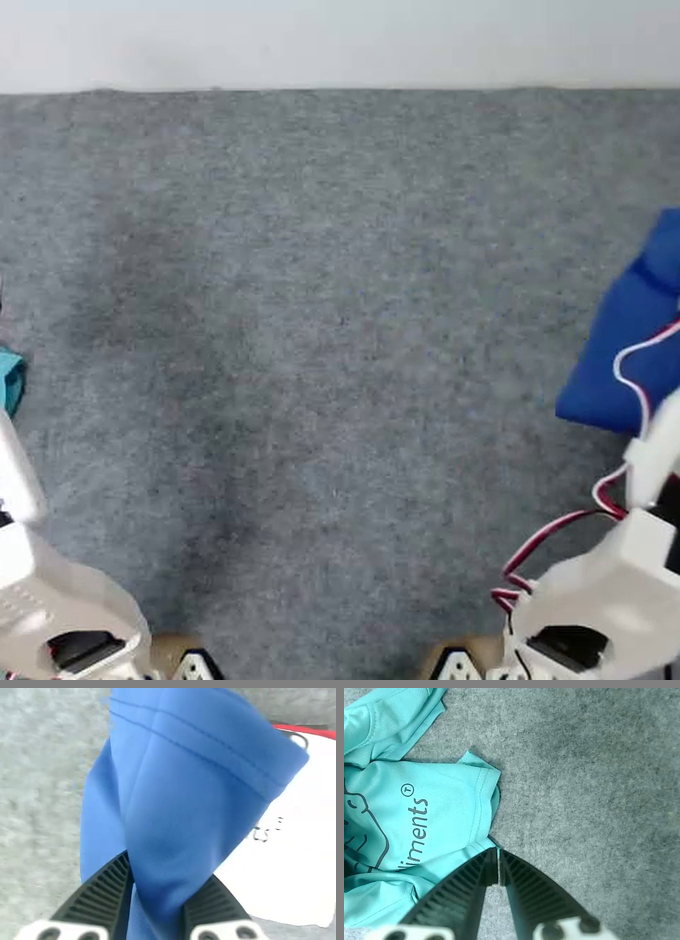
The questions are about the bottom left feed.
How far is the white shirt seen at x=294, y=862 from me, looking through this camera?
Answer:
207 millimeters.
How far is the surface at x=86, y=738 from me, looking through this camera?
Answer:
246 millimeters.
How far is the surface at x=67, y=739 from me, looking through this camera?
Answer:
246 millimeters.
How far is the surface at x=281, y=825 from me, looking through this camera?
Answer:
209 millimeters.
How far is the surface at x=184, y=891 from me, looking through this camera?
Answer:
98 millimeters.
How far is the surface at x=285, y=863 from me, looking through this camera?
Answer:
208 millimeters.
